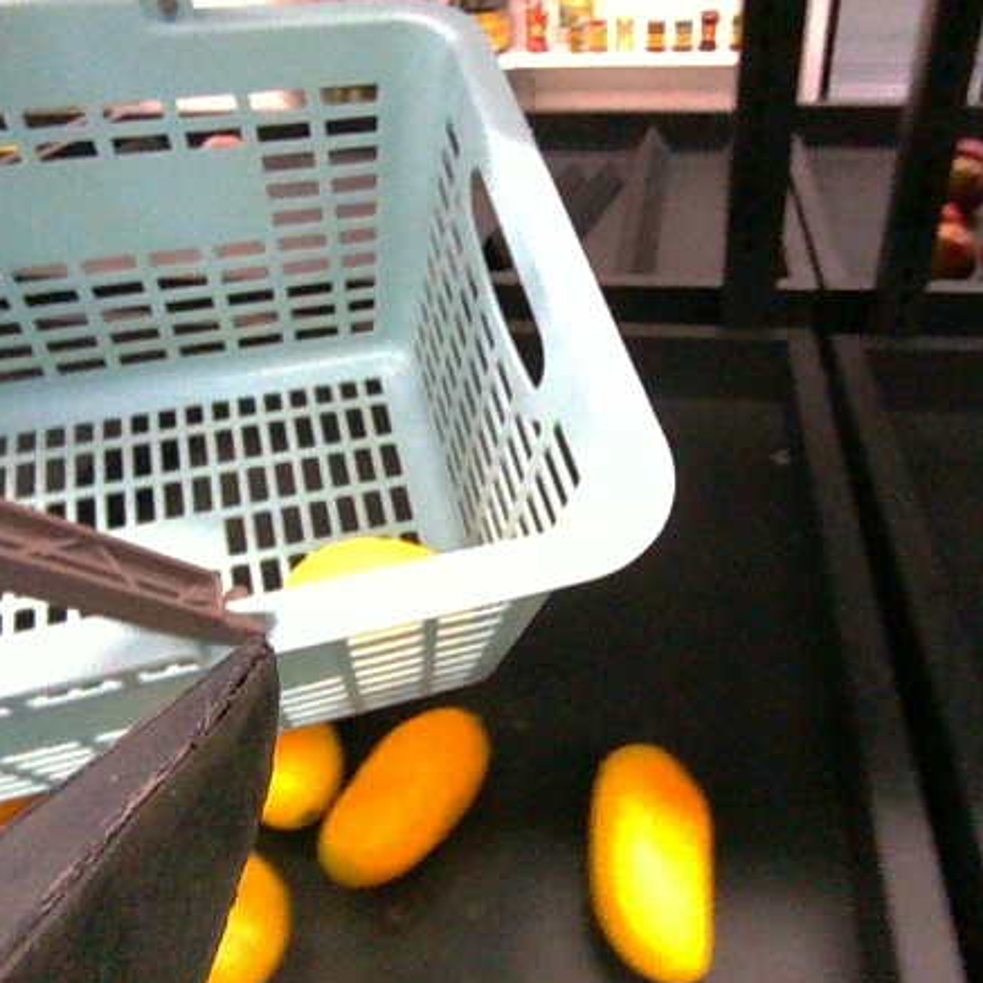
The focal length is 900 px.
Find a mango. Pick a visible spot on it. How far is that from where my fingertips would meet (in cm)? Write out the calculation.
Where the fingertips would meet: pixel (642, 678), depth ~ 10.0 cm
Mango: pixel (651, 860), depth ~ 42.5 cm
Ahead = object depth - fingertip depth = 42.5 - 10.0 = 32.5 cm
Right of the fingertips ~ 3.0 cm
Down from the fingertips ~ 16.0 cm
Total distance = sqrt(ahead**2 + right**2 + down**2) = sqrt(32.5**2 + 3.0**2 + 16.0**2) = 36.3 cm
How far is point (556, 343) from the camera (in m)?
0.291
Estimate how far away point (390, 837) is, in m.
0.441
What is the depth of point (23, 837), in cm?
6.8
